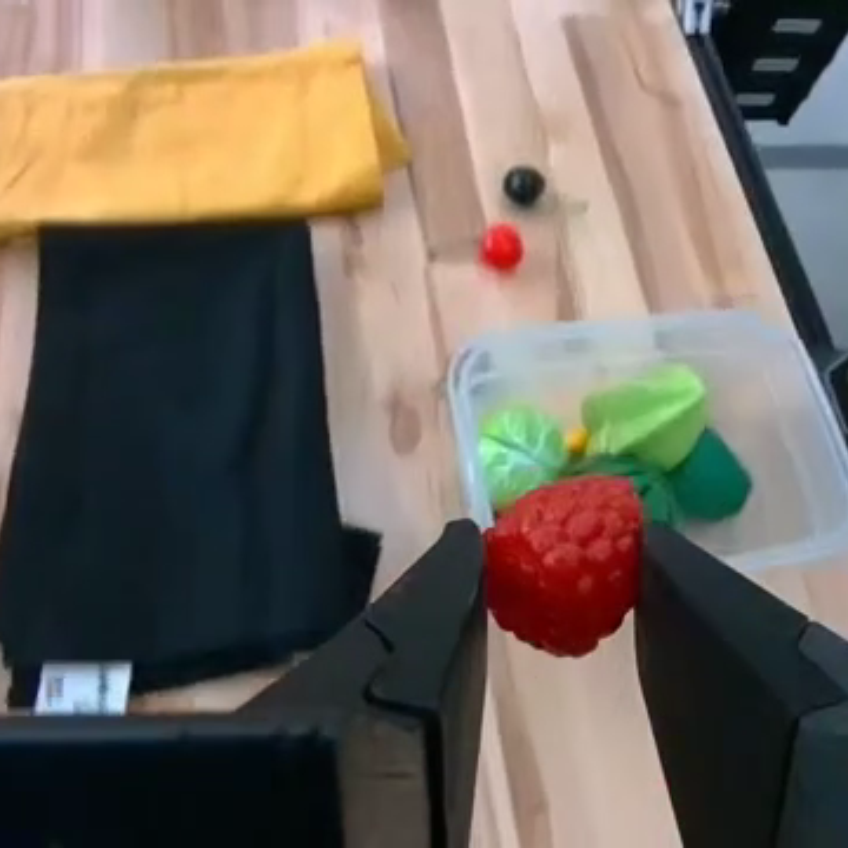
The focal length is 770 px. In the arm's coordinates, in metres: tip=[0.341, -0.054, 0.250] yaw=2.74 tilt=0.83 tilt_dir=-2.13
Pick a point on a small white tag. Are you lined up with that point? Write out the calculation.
Small white tag: at (90, 686)
Spot straight below the gripper: (572, 563)
Error right in the picture ≈ -0.146 m
Error up in the picture ≈ 0.014 m, ignoring height (the point only appears below the landing spot because of the viewpoint)
Picture right, in the arm's axes = (cos(yaw), sin(yaw)) = (cos(2.74), sin(2.74)) = (-0.920, 0.391)
Picture up, in the arm's axes = (-sin(yaw), cos(yaw)) = (-0.391, -0.920)
Move = error right × picture right + error up × picture up = -0.146 × (-0.920, 0.391) + 0.014 × (-0.391, -0.920) = (0.129, -0.070) m
New position = tip + move = (0.341, -0.054) + (0.129, -0.070) = (0.470, -0.124) m
Length of the move = √(0.129² + (-0.070)²) = 0.147 m
Lined up (within 0.02 m)? 0.147 ≥ 0.02, so no
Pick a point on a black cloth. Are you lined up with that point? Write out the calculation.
Black cloth: at (168, 448)
Spot straight below the gripper: (572, 563)
Error right in the picture ≈ -0.135 m
Error up in the picture ≈ 0.128 m
Picture right, in the arm's axes = (cos(yaw), sin(yaw)) = (cos(2.74), sin(2.74)) = (-0.920, 0.391)
Picture up, in the arm's axes = (-sin(yaw), cos(yaw)) = (-0.391, -0.920)
Move = error right × picture right + error up × picture up = -0.135 × (-0.920, 0.391) + 0.128 × (-0.391, -0.920) = (0.074, -0.171) m
New position = tip + move = (0.341, -0.054) + (0.074, -0.171) = (0.415, -0.225) m
Length of the move = √(0.074² + (-0.171)²) = 0.186 m
Lined up (within 0.02 m)? 0.186 ≥ 0.02, so no
